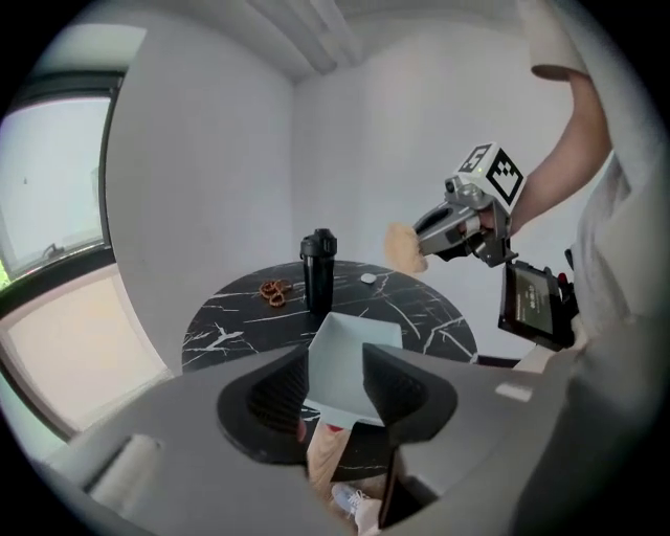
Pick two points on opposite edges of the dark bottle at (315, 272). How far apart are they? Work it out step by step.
Actual span ≈ 7.0 cm
Endpoints: (304, 272), (333, 272)
Apparent span = 333 − 304 = 29 px
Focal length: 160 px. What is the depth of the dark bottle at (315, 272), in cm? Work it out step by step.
Distance = focal length × actual span ÷ apparent span = 160 × 7.0 ÷ 29 = 38.6 cm
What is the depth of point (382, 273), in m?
0.676
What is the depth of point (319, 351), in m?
0.276
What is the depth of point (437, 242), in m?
0.181
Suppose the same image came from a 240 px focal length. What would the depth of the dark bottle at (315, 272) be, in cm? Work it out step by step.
Distance = focal length × actual span ÷ apparent span = 240 × 7.0 ÷ 29 = 57.9 cm
